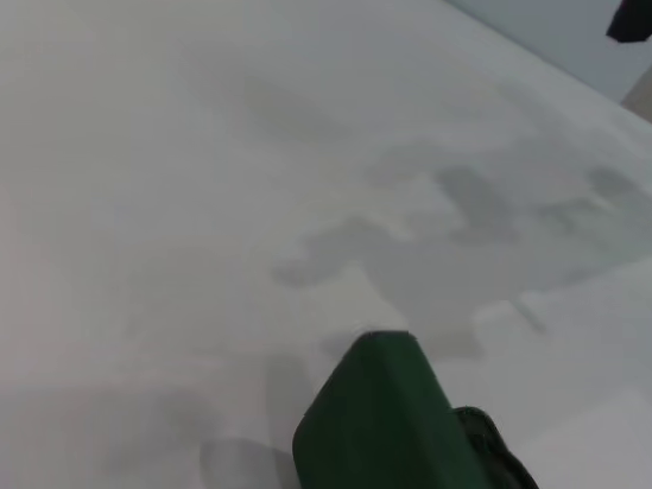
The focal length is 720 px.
Find the distance between point x=158, y=446 and the camera. Report lengths in m. Tell me briefly. -> Somewhere near 0.242 meters.
Depth reading at point x=181, y=481, in m? Tell me briefly. -> It's 0.237 meters away.
Estimate depth: point x=120, y=80. Report lengths in m. Tell me briefly. -> Looks like 0.387 meters.
Tell me the distance between point x=181, y=481 and point x=120, y=80. Report lengths in m. Tell me briefly. -> 0.233 meters or so.
point x=33, y=137 further than 0.2 meters from cam
True or false? -> true
Tell me the distance between the camera and point x=274, y=86. Report lengths in m. Tell me briefly. -> The camera is 0.452 meters from point x=274, y=86.
